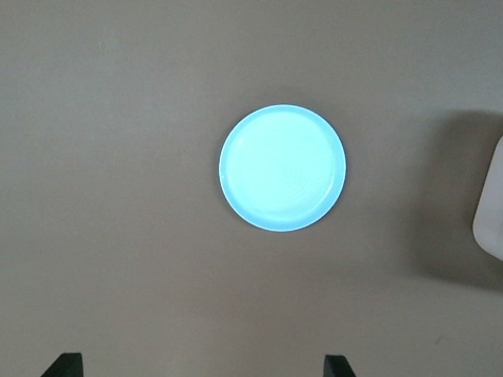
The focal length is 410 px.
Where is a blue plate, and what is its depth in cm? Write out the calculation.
Pixel: (282, 169)
Endpoints: (219, 168), (345, 168)
Span in the image = 345 - 219 = 126 px
True span ≈ 18.6 cm
Depth = focal length × true span / span in the image = 410 × 18.6 / 126 = 60.5 cm
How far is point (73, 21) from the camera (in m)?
0.60
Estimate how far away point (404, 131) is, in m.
0.59
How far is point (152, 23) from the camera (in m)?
0.59
